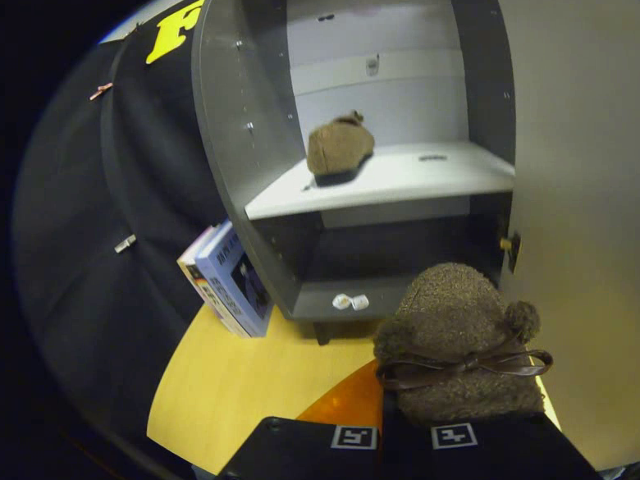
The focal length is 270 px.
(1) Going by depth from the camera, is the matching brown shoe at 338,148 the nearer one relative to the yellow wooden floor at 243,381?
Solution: Yes.
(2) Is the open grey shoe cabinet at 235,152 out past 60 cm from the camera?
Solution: No.
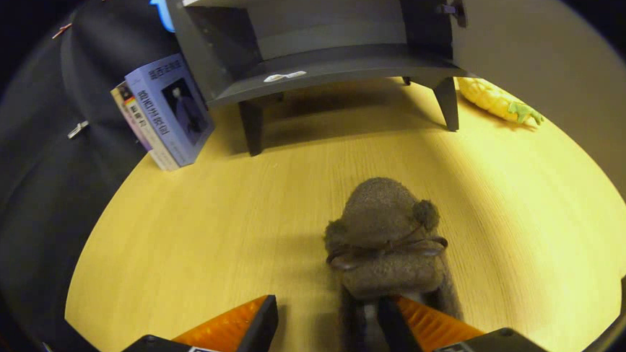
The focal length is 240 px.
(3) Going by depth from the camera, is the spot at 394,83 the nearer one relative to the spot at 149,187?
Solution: No.
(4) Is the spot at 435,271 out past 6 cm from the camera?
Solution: Yes.
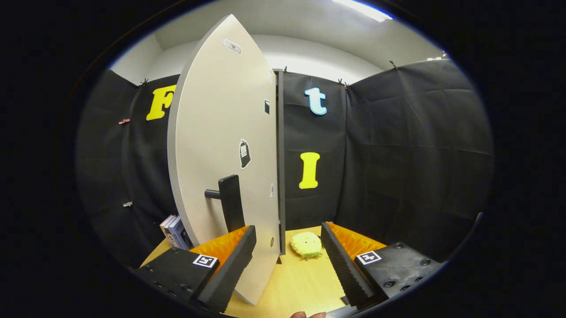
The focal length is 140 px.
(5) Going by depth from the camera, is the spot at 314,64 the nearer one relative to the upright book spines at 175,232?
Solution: No.
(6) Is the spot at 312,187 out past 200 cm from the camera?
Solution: No.
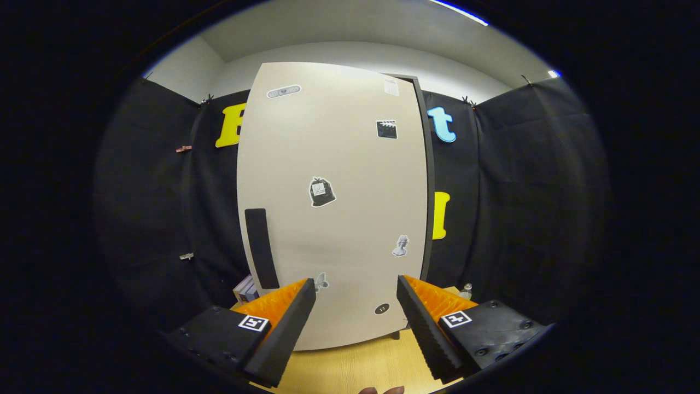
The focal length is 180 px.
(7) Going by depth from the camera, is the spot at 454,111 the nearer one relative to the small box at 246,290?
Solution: No.
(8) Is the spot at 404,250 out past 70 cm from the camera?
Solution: No.
